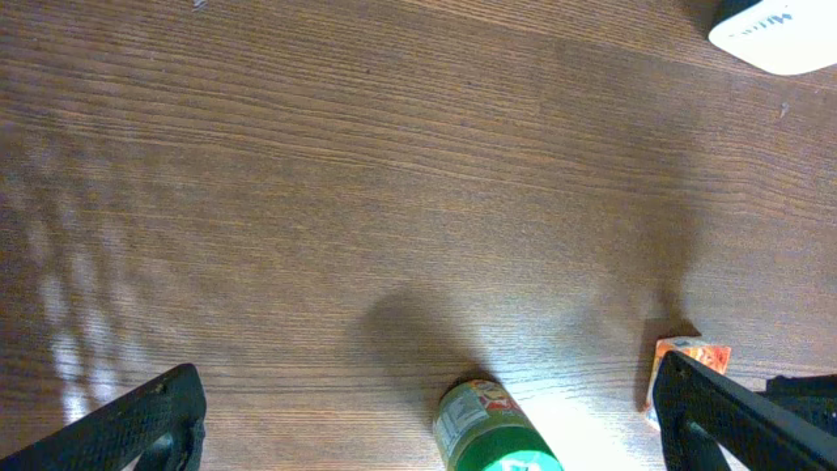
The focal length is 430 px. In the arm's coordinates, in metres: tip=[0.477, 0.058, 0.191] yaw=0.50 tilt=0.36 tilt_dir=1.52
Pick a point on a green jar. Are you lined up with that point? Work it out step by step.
Green jar: pixel (489, 440)
Spot straight below the gripper: (360, 241)
Offset right in the picture ~ 0.072 m
Offset up in the picture ~ -0.113 m
Picture right, in the arm's axes = (cos(yaw), sin(yaw)) = (cos(0.50), sin(0.50)) = (0.878, 0.479)
Picture up, in the arm's axes = (-sin(yaw), cos(yaw)) = (-0.479, 0.878)
Move = offset right * picture right + offset up * picture up = 0.072 * (0.878, 0.479) + (-0.113) * (-0.479, 0.878) = (0.117, -0.065) m
Target = tip + move = (0.477, 0.058) + (0.117, -0.065) = (0.594, -0.007) m
Distance to move = sqrt(0.117**2 + (-0.065)**2) = 0.134 m
Lined up (within 0.02 m)? 0.134 >= 0.02, so no
